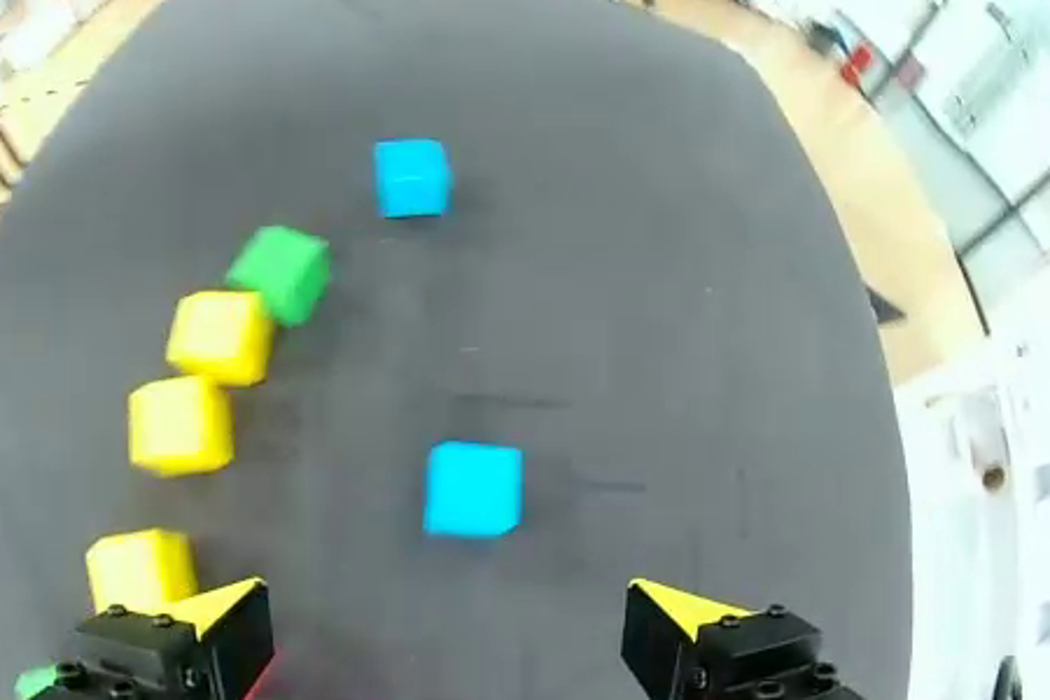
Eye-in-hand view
**If one person said the gripped blue cube located at [474, 479] is left of the green cube located at [281, 262] and another said the green cube located at [281, 262] is left of the gripped blue cube located at [474, 479], which claim would be right, the first claim or the second claim?**
The second claim.

**If you're looking at the gripped blue cube located at [474, 479] in the image and want to look at the yellow cube located at [178, 414] next, which way do you shift your gaze, left or right?**
Left.

**If a pan meant to centre the yellow cube located at [178, 414] went the right way but far too far, which edge of the view would the yellow cube located at [178, 414] drift toward, left or right?**
Right.

